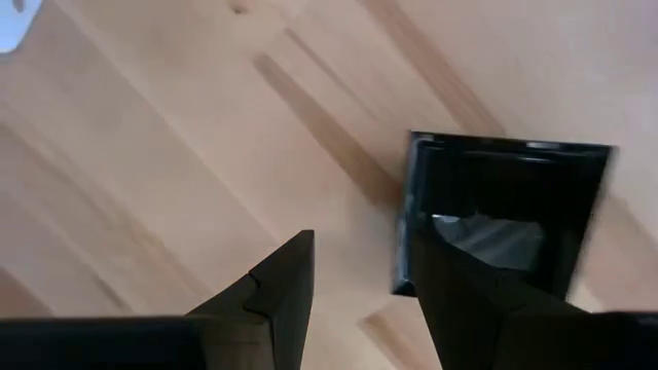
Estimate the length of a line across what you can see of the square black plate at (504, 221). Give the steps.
Real size ≈ 6.0 cm
Edge pixels: (401, 212), (586, 226)
Size in the image = sqrt((586 - 401)^2 + (226 - 212)^2) = 186 px
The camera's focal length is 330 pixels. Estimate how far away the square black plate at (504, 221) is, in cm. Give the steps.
Depth = focal length * real size / size in the image = 330 * 6.0 / 186 = 10.6 cm
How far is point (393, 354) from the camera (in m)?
0.156
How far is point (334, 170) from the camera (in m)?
0.134
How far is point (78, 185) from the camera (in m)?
0.156
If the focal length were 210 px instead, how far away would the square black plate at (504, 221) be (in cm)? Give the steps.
Depth = focal length * real size / size in the image = 210 * 6.0 / 186 = 6.8 cm
